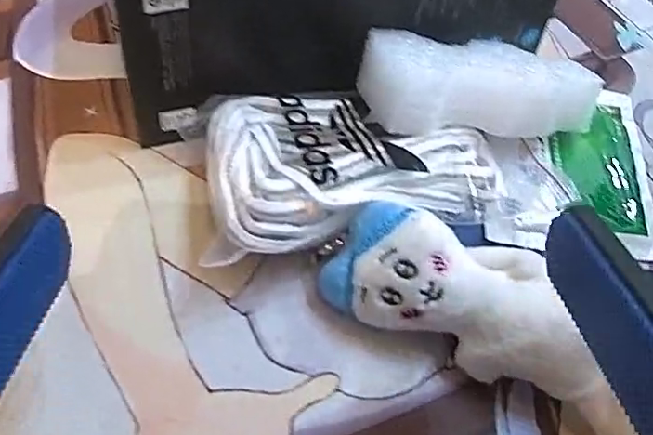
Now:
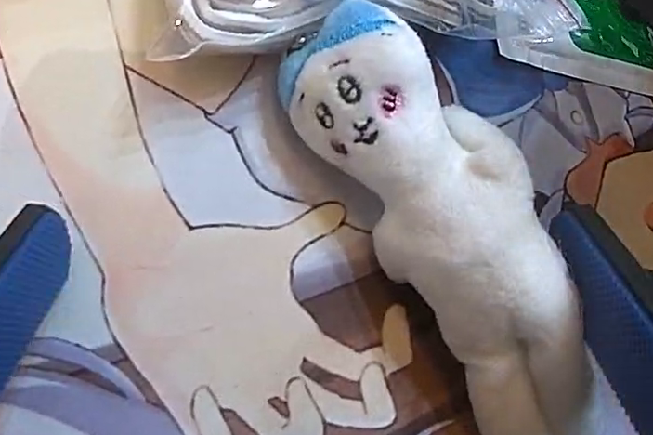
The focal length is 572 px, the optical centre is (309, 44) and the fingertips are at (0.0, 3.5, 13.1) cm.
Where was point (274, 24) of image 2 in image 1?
[304, 232]
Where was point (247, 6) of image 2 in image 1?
[282, 218]
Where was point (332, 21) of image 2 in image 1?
[361, 223]
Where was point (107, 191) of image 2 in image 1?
[142, 358]
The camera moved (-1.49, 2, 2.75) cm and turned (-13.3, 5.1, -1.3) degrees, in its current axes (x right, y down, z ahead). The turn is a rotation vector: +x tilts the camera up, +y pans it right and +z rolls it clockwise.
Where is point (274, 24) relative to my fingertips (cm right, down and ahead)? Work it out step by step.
Match in image 1: (304, 232)
Lens distortion: too large to triangulate
Depth ≈ 13.0 cm
Right of the camera = (x − centre x) × depth ÷ focal length = (274 − 309) × 13.0 ÷ 572 = -0.8 cm
Down from the camera = (y − centre y) × depth ÷ focal length = (24 − 44) × 13.0 ÷ 572 = -0.5 cm
Offset = (right, down, depth) − fingertips = (-0.8, -0.5, 13.0) − (0.0, 3.5, 13.1) = (-0.8, -4.0, -0.1) cm
Would the fingertips close on that exact spot? no
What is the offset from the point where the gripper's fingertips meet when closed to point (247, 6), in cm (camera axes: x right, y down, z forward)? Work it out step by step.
Match in image 1: (282, 218)
Lens distortion: too large to triangulate
Depth ≈ 12.7 cm
Right of the camera = (x − centre x) × depth ÷ focal length = (247 − 309) × 12.7 ÷ 572 = -1.4 cm
Down from the camera = (y − centre y) × depth ÷ focal length = (6 − 44) × 12.7 ÷ 572 = -0.8 cm
Offset = (right, down, depth) − fingertips = (-1.4, -0.8, 12.7) − (0.0, 3.5, 13.1) = (-1.4, -4.3, -0.4) cm
Would the fingertips close on that exact spot? no
